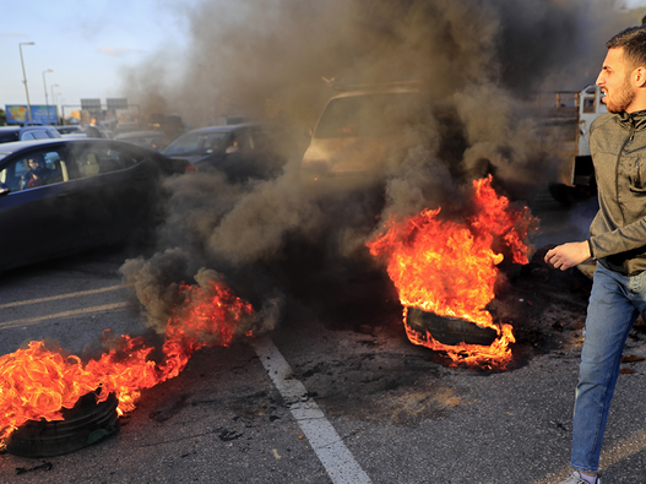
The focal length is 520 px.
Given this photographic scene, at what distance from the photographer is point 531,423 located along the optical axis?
287cm

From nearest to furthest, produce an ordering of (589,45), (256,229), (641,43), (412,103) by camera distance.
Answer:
(641,43) < (256,229) < (412,103) < (589,45)

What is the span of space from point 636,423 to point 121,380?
3.06m

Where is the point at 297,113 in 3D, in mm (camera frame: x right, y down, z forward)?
(-491, -2500, 10085)

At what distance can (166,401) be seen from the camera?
337cm

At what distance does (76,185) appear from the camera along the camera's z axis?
22.5ft

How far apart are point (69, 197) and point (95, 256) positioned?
3.49ft

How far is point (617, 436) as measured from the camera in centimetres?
267

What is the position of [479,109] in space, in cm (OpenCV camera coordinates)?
(174, -146, 562)

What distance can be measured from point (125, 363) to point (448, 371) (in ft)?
7.11

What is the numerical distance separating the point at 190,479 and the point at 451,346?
2.05 metres

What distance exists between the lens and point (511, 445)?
8.79 feet

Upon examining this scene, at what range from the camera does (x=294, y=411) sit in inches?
125

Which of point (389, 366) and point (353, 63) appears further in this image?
point (353, 63)

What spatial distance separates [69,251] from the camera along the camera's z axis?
22.0 feet

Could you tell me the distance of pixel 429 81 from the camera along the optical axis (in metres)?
6.31

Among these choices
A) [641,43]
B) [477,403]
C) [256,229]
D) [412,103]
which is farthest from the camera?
[412,103]

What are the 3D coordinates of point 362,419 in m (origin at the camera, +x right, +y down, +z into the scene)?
(0.23, 1.04, 3.02)

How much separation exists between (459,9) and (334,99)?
2182 millimetres

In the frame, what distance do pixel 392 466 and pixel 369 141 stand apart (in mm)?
4604

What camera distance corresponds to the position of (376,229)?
472 cm

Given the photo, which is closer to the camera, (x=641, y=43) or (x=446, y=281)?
(x=641, y=43)

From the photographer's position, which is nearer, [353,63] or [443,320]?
[443,320]
